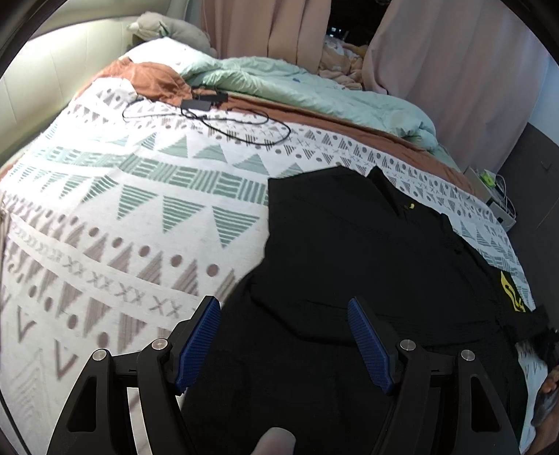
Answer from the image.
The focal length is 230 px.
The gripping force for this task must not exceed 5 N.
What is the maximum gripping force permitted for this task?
The maximum permitted gripping force is 5 N.
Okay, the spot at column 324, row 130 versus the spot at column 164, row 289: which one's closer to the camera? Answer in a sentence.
For the spot at column 324, row 130 versus the spot at column 164, row 289, closer to the camera is the spot at column 164, row 289.
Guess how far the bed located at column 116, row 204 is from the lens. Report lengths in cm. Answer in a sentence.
Relative to the camera, the bed located at column 116, row 204 sits at a depth of 27.1cm.
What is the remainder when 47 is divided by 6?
The remainder is 5.
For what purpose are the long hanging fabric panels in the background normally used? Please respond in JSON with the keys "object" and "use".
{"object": "curtains", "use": "covering a window to block light and provide privacy"}
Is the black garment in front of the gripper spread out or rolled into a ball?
The black garment is spread out.
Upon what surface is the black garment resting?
It is resting on a bed covered with a patterned sheet.
